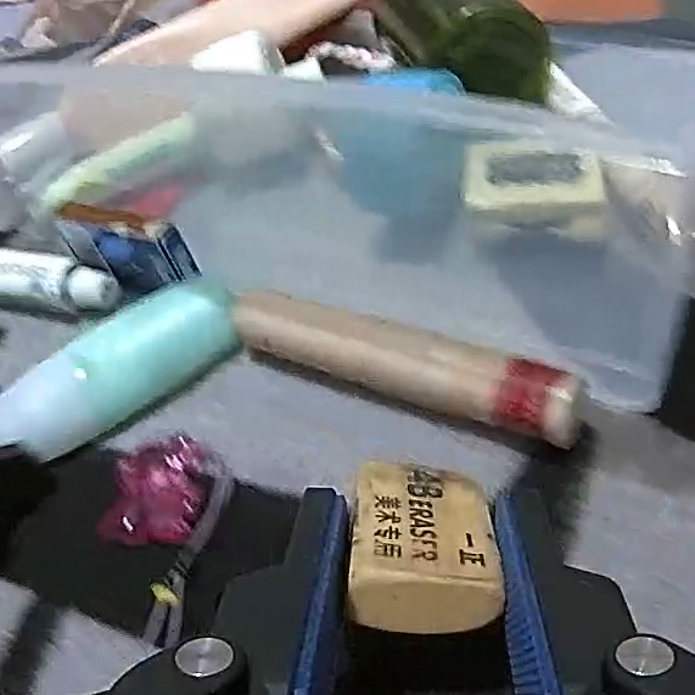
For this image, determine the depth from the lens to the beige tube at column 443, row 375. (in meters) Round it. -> approx. 0.15 meters
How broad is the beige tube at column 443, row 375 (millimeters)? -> approx. 16 millimeters
